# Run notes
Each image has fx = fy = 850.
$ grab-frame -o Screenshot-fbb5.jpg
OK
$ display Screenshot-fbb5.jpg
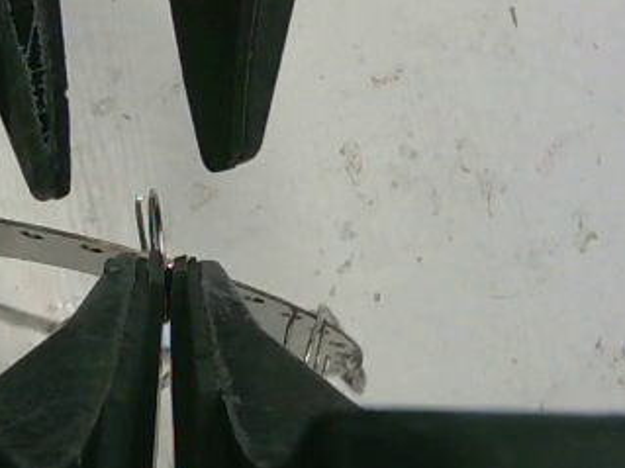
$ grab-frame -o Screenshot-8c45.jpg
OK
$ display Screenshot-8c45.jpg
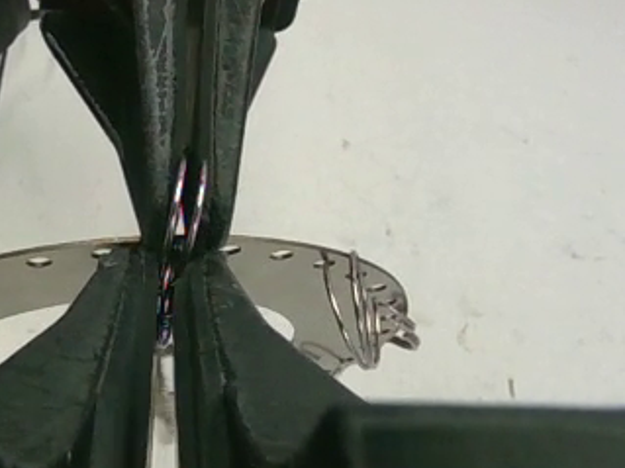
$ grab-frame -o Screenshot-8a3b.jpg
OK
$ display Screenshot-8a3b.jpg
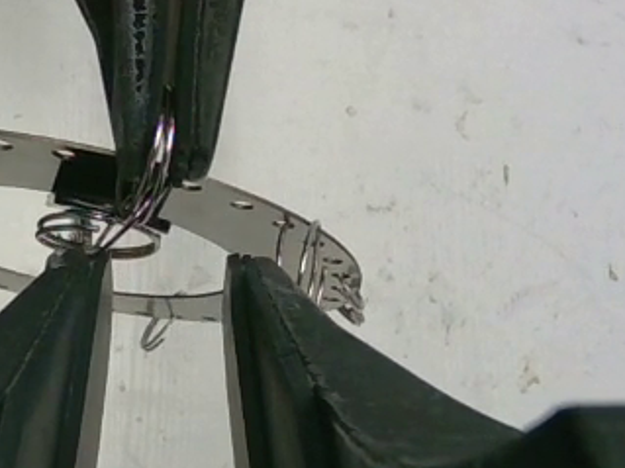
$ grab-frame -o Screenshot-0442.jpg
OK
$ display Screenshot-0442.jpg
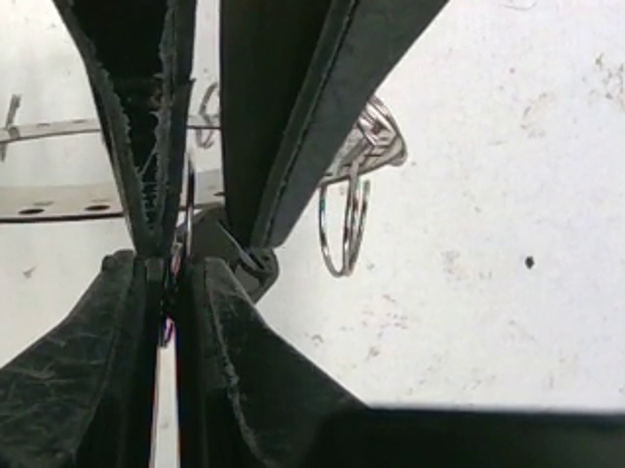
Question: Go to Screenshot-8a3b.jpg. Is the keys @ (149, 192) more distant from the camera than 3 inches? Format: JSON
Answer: {"value": true}

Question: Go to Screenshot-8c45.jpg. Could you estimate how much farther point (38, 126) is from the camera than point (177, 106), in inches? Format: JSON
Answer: {"value_in": 15.2}

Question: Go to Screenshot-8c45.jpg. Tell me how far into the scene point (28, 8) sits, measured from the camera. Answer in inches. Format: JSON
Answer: {"value_in": 16.9}

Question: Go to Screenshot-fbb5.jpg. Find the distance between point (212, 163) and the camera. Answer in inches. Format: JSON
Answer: {"value_in": 5.5}

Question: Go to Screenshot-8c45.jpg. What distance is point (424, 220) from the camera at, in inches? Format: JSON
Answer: {"value_in": 24.0}

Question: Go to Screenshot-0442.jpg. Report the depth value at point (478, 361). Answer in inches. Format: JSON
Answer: {"value_in": 19.3}

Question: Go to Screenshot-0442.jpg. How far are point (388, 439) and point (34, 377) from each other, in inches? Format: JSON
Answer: {"value_in": 2.4}

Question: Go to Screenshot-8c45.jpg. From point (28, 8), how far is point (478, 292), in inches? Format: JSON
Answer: {"value_in": 13.7}

